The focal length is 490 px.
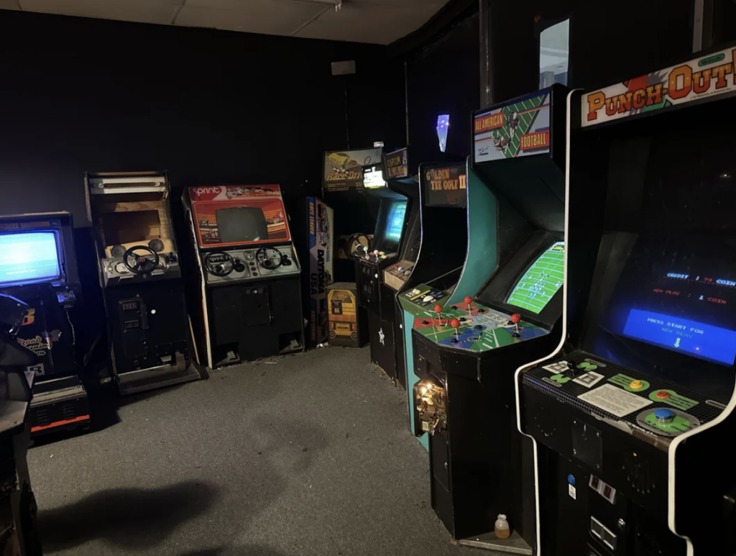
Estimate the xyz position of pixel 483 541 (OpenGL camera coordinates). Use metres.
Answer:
(0.48, -1.09, -2.02)

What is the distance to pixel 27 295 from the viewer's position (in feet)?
9.91

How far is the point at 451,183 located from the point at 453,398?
43.3 inches

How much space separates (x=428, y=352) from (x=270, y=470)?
1290 millimetres

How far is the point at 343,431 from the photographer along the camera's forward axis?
3002mm

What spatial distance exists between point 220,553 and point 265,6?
12.8 feet

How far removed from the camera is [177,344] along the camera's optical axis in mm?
3984

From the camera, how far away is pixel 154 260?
3.82 metres

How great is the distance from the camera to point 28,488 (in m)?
1.78

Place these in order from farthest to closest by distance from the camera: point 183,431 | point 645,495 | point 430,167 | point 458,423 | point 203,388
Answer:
point 203,388 → point 183,431 → point 430,167 → point 458,423 → point 645,495

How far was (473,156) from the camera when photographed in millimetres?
1995

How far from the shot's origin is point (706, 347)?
1242 mm

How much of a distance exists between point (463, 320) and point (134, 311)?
9.29ft

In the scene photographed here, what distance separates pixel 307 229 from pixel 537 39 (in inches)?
97.2

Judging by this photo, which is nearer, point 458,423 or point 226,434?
point 458,423

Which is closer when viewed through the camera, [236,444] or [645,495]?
[645,495]

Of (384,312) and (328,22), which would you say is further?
(328,22)

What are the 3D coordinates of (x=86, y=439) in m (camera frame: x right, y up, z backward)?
(-1.79, -1.02, -3.10)

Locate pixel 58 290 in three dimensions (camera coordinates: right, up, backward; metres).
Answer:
(-2.13, -0.09, -3.37)

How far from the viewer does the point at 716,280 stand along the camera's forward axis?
1271 millimetres

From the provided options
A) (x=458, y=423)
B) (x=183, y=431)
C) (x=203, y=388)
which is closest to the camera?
(x=458, y=423)

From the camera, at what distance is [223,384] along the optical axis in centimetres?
387

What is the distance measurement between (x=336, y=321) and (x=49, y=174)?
8.91ft
